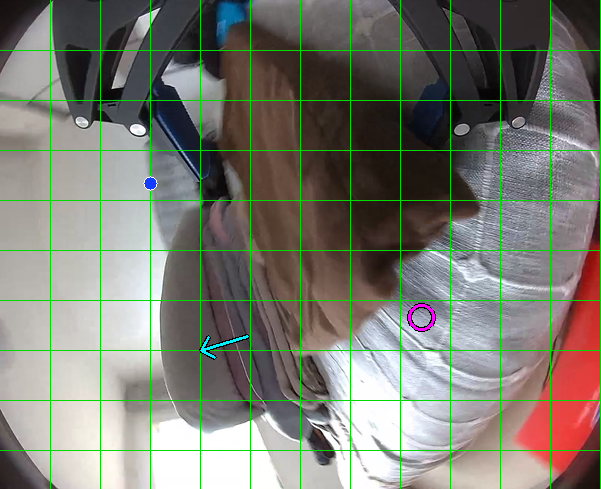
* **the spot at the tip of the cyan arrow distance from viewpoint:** 56.6 cm
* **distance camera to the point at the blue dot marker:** 170.5 cm
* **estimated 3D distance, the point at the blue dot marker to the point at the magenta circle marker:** 220.6 cm
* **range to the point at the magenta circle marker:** 13.7 cm
